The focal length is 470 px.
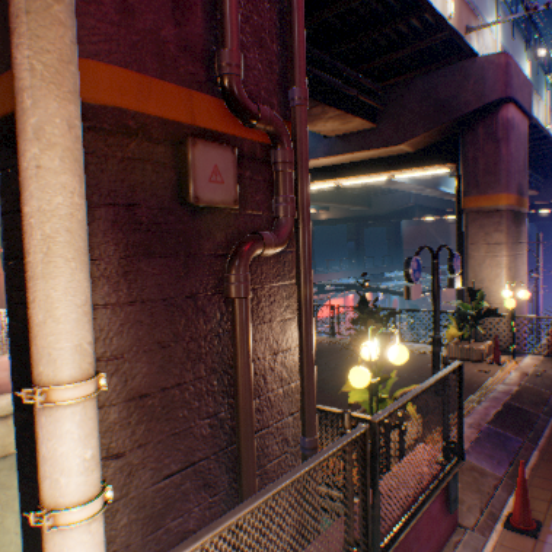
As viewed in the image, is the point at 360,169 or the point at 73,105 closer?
the point at 73,105

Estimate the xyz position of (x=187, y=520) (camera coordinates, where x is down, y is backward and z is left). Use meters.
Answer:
(2.27, -4.37, 0.82)

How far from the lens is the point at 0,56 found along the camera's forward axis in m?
3.84

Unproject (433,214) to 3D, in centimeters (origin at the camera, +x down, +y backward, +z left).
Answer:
(-648, -4861, -1663)

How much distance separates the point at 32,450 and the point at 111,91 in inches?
125

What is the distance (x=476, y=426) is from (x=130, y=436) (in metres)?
6.90

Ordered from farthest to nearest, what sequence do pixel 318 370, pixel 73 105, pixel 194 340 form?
pixel 318 370, pixel 194 340, pixel 73 105

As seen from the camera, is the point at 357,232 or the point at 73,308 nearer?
the point at 73,308

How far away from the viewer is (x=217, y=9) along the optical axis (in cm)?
453

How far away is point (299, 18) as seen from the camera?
5.13 meters

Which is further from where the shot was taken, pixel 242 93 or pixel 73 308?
pixel 242 93

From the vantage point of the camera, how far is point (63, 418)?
63.8 inches

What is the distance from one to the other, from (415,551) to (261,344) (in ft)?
8.75

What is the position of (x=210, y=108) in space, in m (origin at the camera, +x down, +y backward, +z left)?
(-1.61, -4.47, 0.62)

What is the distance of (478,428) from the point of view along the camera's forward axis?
27.5 feet

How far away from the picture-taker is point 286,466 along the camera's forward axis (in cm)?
555

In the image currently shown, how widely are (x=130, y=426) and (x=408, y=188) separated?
111 ft

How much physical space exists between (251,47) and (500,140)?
1195 cm

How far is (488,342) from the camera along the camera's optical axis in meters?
13.7

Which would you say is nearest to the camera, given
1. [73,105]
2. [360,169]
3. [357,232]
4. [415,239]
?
[73,105]

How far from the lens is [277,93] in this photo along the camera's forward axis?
526 centimetres

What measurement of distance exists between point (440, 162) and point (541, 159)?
21330 millimetres

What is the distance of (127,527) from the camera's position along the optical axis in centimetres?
390
